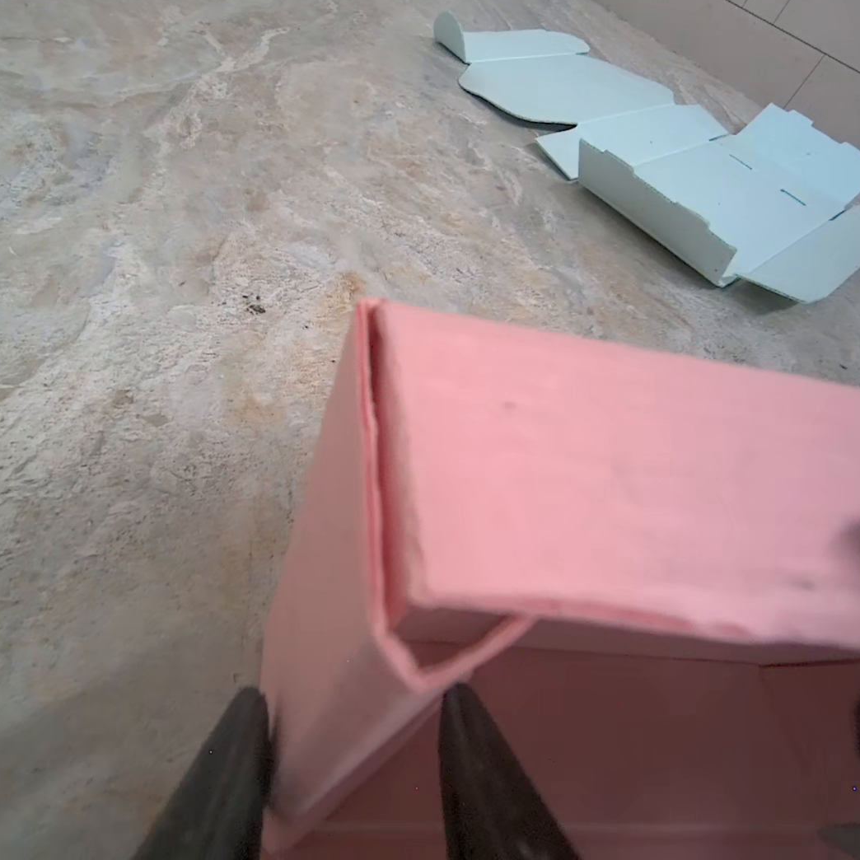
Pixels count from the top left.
What left/right and up/down correction puts the pink box @ [602, 528] dead ahead of the jaws? I need it in m. Use a full sentence. To center the pink box @ [602, 528] on the tool axis, the gripper moves 0.027 m right and 0.049 m up.
Camera-to-pink box @ [602, 528] range? I need it in m. Use a full sentence. The pink box @ [602, 528] is at a depth of 0.059 m.
